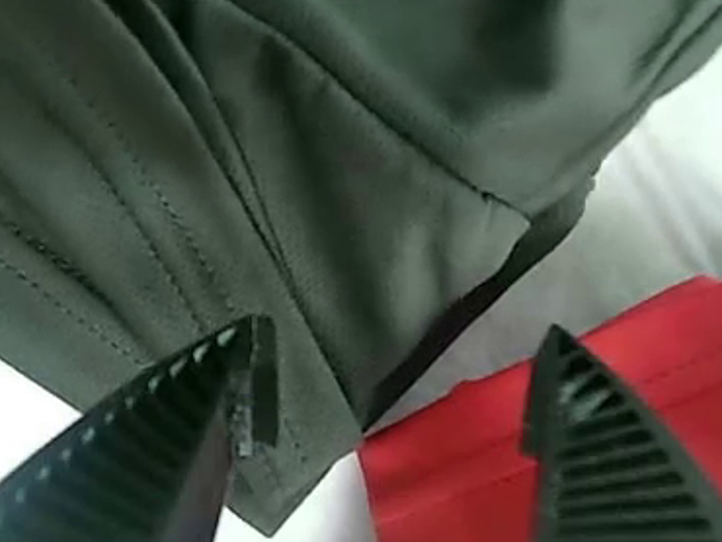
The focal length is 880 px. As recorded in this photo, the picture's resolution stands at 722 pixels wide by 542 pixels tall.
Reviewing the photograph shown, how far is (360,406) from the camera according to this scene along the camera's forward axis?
17.5cm

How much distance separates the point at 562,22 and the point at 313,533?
11.2 cm

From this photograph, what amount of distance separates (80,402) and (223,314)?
31 millimetres

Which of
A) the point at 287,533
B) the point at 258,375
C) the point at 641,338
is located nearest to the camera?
the point at 258,375

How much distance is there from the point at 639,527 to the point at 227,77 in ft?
0.332

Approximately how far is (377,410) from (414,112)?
0.060 metres

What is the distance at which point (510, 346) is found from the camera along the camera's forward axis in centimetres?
18.2

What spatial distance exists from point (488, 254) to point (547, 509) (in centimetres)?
8.3

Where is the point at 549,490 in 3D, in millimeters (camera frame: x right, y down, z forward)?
(20, 23, 95)

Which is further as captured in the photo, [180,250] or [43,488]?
[180,250]

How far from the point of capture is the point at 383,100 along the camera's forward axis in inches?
6.18

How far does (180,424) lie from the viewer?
108 mm

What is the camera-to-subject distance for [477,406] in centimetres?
15.5

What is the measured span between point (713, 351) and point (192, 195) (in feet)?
0.304

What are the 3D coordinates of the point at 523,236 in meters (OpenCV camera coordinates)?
(0.032, -0.007, 0.176)

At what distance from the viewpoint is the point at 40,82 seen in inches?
5.72

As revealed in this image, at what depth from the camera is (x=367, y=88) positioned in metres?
0.156

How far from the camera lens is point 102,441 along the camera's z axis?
0.333 feet

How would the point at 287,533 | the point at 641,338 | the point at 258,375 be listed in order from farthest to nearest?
the point at 287,533 → the point at 641,338 → the point at 258,375

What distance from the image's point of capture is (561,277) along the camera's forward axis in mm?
181

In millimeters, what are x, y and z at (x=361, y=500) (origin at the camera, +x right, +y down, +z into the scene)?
(0, 47, 184)

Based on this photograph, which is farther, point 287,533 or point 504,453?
point 287,533
